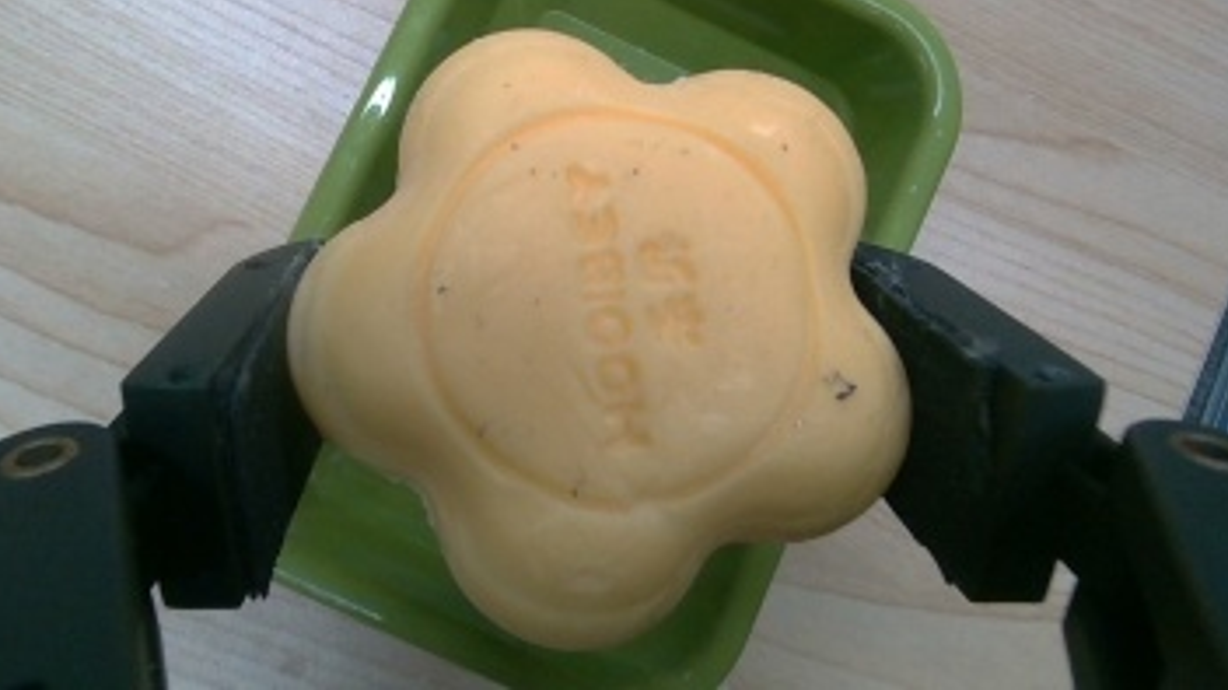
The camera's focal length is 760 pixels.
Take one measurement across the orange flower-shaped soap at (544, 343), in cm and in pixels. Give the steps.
Actual size ≈ 5.7 cm
Edges: (349, 448), (861, 174)
Apparent size = √((861 − 349)² + (448 − 174)²) = 581 px
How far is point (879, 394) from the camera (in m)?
0.07
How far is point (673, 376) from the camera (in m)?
0.07
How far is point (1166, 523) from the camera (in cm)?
5.6
